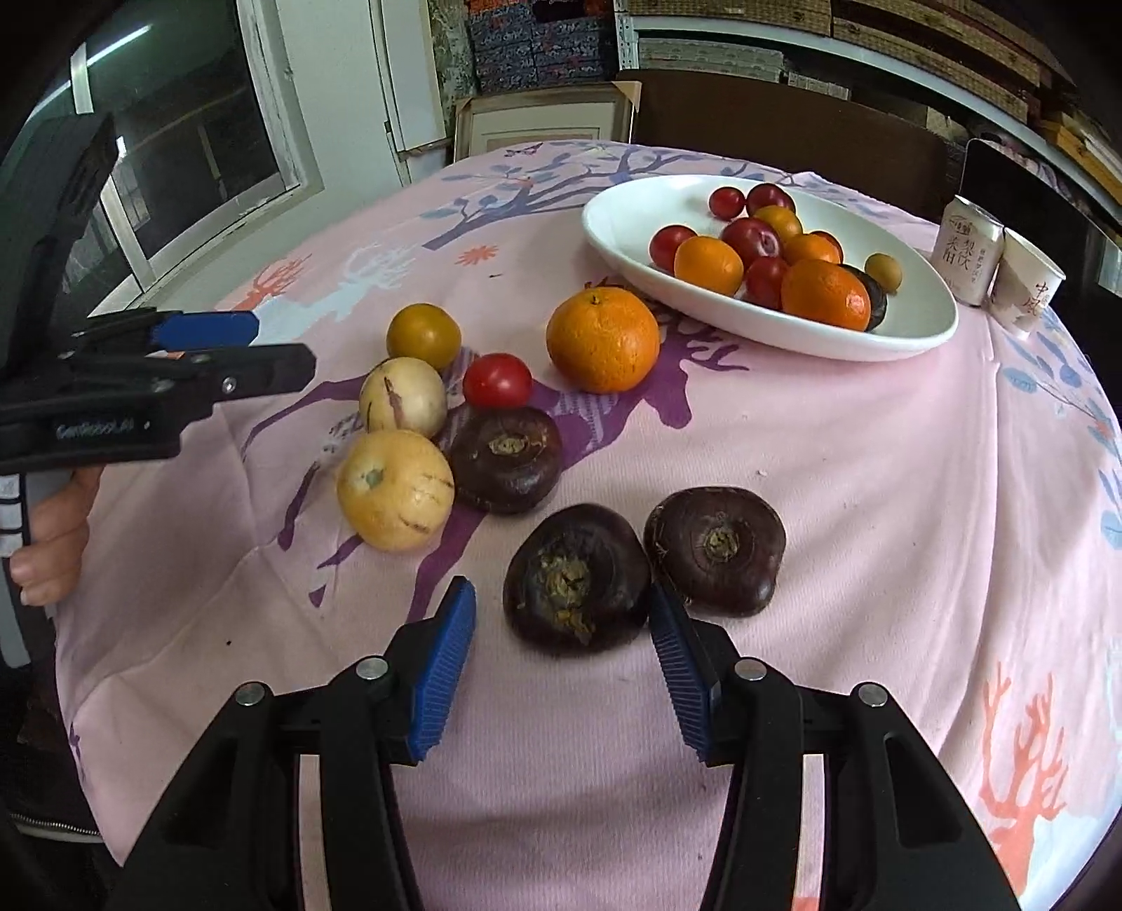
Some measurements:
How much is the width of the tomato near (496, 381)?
Roughly 2.8 centimeters.
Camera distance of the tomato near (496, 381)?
Roughly 16.3 centimeters from the viewpoint.
